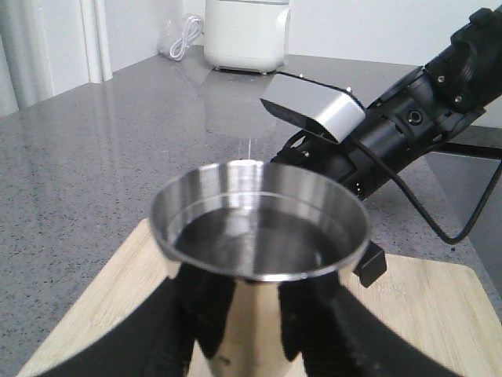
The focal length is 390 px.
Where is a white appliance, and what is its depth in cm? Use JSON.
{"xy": [247, 35], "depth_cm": 91.5}
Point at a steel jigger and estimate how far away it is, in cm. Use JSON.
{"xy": [259, 228], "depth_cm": 10.9}
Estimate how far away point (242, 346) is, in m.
0.08
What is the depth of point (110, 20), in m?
0.85
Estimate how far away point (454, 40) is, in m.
0.30
